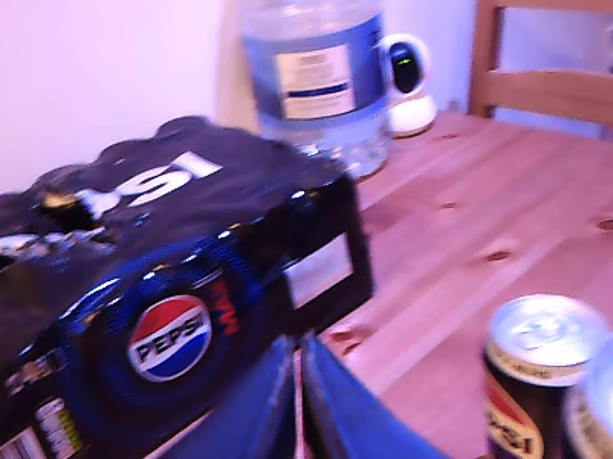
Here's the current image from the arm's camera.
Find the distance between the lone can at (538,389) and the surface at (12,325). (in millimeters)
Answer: 302 millimeters
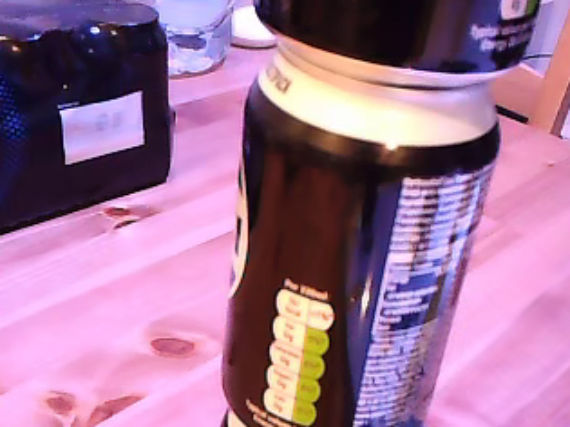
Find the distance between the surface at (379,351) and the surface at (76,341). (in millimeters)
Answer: 280 millimeters
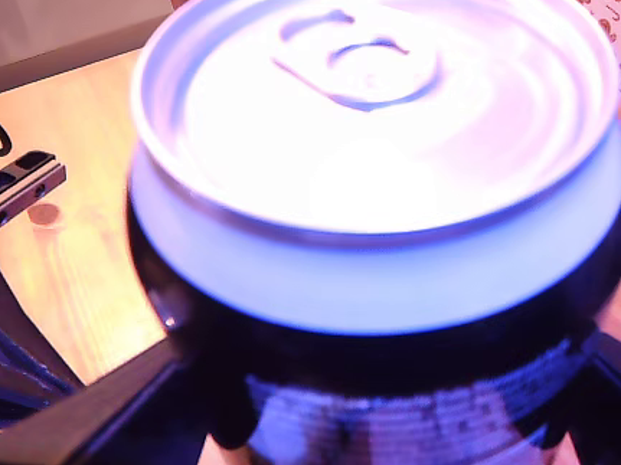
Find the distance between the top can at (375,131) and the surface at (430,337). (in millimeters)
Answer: 21 millimeters
